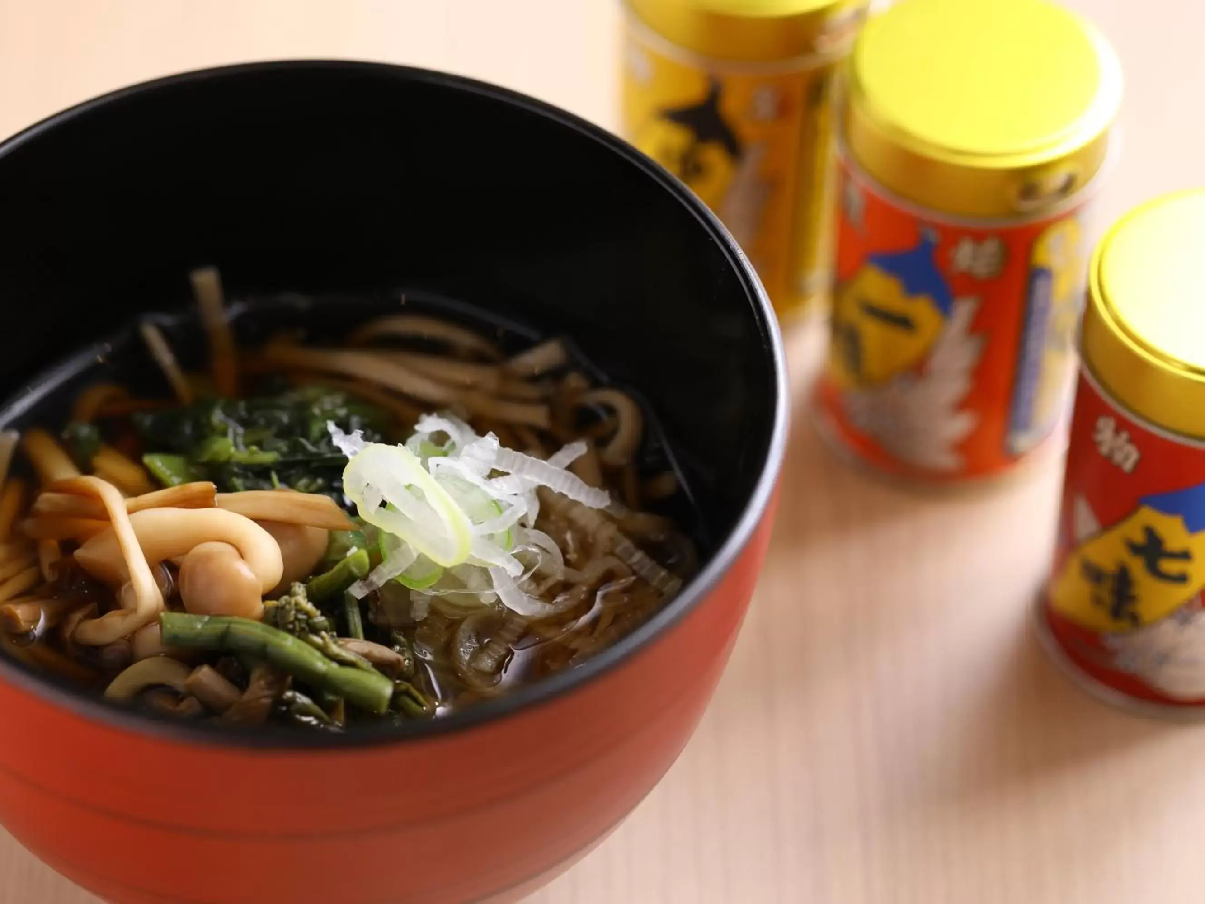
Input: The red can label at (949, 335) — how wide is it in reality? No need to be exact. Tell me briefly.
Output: I'd estimate 0.04 m.
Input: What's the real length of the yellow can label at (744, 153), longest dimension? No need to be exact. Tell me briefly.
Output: Estimated 0.06 m.
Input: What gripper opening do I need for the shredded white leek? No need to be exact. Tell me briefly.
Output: Approximately 0.03 m.
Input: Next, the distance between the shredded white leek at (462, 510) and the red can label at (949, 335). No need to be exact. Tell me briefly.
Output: I get 0.10 m.
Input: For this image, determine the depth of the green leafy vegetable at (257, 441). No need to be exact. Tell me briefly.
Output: Depth: 0.38 m.
